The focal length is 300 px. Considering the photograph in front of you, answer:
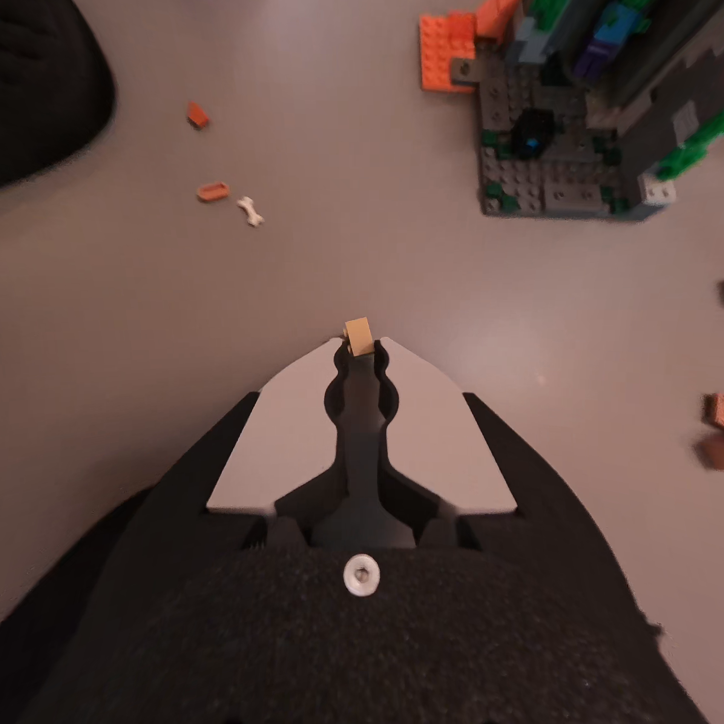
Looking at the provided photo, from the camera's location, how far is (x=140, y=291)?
0.502 feet

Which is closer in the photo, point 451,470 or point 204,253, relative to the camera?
point 451,470

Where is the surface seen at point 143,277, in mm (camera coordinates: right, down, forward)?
(-111, -43, 154)

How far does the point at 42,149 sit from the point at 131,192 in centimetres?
4.2

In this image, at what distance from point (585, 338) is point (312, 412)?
0.157 m

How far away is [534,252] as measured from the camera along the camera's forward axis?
170 millimetres

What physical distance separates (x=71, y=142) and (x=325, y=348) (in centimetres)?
17.7

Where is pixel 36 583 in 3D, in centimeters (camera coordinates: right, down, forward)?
(-14.0, 9.5, 13.1)

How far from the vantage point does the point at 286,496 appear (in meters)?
0.065

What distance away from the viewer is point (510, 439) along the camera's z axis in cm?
7.9

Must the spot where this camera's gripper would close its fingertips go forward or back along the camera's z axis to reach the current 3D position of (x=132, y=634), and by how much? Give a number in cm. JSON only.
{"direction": "back", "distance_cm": 10.1}

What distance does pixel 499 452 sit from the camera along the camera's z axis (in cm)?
7.6

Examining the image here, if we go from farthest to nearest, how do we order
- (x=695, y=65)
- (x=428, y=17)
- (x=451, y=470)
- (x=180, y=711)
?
(x=428, y=17)
(x=695, y=65)
(x=451, y=470)
(x=180, y=711)

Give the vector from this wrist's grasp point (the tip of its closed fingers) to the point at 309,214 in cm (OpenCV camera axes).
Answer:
(-2.9, -7.1, 2.1)

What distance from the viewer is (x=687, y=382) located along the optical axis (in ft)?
0.534

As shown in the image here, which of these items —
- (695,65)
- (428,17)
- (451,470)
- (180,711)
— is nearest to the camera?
(180,711)

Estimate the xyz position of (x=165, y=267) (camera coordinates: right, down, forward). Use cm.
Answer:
(-10.1, -4.9, 15.6)

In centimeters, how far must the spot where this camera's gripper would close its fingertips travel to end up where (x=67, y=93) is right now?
19.0

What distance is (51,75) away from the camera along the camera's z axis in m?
0.147

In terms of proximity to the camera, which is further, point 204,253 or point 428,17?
point 428,17

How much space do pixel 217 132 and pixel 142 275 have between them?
3.54 inches

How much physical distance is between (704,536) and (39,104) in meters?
0.386

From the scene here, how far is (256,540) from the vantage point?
0.061 meters

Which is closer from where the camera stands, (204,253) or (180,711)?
(180,711)

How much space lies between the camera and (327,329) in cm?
15.6

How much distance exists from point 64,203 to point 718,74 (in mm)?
310

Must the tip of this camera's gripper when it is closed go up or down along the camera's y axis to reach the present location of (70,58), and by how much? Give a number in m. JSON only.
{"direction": "up", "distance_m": 0.142}
